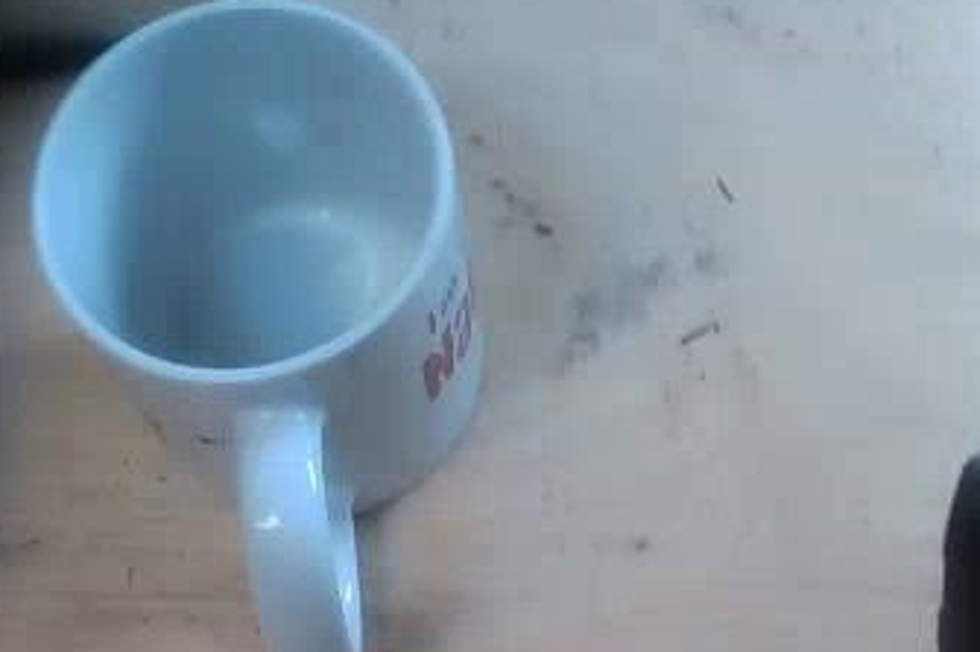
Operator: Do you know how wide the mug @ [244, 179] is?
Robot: Close to 7.3 cm.
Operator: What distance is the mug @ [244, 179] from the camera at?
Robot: Its depth is about 40.1 cm.
